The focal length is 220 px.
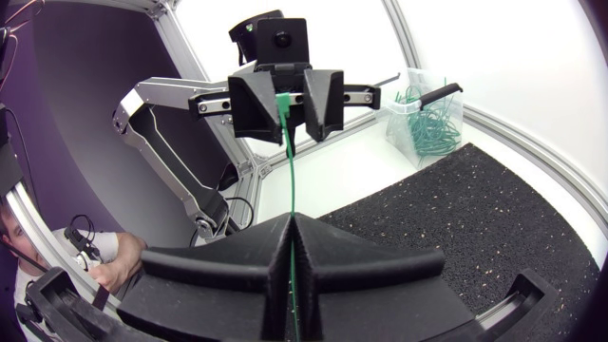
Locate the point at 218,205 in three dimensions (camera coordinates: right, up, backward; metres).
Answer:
(-0.163, -0.096, -0.431)

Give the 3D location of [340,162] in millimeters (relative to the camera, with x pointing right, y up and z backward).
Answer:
(137, -8, -639)

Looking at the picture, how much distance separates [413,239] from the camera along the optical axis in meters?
0.301

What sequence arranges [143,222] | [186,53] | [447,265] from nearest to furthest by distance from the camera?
[447,265] → [186,53] → [143,222]

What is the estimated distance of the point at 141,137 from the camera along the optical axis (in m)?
0.351

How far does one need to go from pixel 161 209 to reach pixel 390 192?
5.061ft

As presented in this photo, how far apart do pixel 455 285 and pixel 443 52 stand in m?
0.628

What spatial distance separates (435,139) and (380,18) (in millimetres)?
499

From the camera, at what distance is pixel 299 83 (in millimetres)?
170

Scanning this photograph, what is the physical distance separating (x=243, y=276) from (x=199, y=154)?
6.479 feet

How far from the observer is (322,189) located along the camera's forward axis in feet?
1.859

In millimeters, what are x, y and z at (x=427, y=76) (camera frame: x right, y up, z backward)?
(350, 222, -464)

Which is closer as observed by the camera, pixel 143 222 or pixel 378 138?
pixel 378 138

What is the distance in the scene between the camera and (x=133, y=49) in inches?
46.33

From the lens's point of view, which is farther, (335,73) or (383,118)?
(383,118)

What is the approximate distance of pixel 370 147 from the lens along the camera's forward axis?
2.064 feet

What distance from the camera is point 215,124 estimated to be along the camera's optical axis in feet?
2.337

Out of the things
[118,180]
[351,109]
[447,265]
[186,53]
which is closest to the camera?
[447,265]

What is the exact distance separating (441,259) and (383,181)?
1.545 feet

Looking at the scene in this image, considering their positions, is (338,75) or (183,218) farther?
(183,218)

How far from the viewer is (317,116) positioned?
4.48 inches

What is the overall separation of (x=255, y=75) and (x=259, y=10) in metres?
0.638

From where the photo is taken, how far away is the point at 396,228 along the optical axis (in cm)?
33.9
